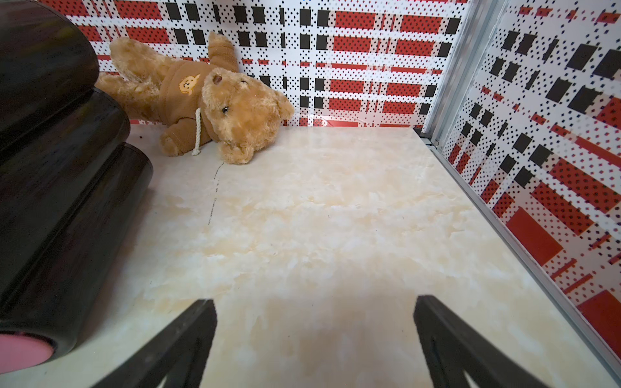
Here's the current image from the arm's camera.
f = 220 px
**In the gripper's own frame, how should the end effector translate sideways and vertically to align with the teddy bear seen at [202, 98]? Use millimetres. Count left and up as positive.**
[+167, +59]

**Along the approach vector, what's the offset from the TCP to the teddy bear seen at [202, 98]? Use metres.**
0.283

